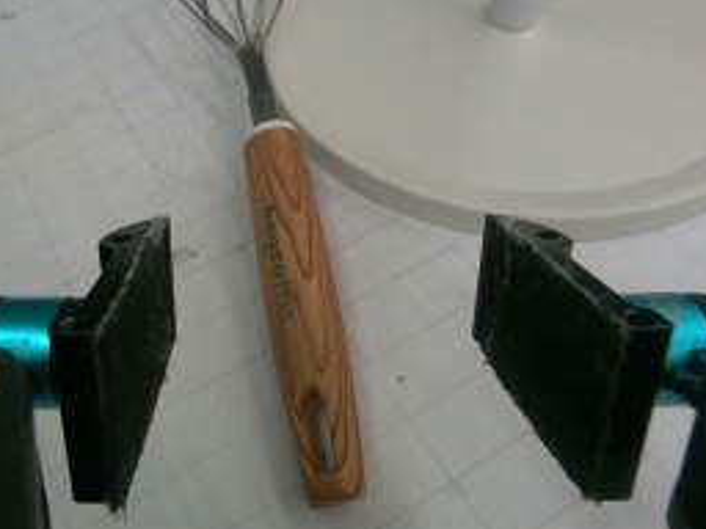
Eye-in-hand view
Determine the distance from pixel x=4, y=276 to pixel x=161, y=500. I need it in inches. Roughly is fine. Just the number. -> 4
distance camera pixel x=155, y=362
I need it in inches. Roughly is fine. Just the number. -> 4
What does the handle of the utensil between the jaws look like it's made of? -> It looks like it's made of wood.
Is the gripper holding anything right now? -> No, nothing
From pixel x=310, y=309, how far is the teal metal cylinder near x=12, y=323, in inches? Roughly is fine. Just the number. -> 4
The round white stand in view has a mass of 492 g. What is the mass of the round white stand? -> 492 g
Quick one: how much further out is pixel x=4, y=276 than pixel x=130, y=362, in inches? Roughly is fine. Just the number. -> 5
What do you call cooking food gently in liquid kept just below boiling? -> Simmering
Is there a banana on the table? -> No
